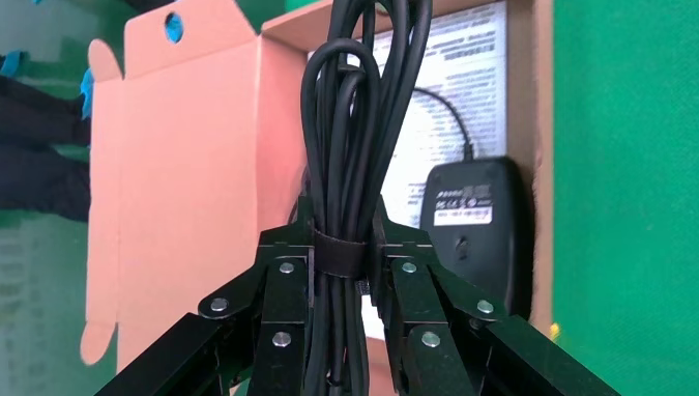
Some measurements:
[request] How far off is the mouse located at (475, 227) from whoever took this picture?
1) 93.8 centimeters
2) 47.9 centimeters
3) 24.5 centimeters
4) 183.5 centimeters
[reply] 3
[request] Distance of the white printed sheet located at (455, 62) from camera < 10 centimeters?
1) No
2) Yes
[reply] 1
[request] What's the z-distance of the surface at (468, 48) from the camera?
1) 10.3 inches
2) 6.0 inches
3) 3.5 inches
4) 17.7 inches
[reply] 1
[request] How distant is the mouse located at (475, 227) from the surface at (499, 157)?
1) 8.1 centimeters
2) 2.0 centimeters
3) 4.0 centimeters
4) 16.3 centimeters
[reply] 3
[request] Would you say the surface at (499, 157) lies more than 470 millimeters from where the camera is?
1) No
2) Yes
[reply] 1
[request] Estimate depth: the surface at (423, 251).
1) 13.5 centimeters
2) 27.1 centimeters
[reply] 1
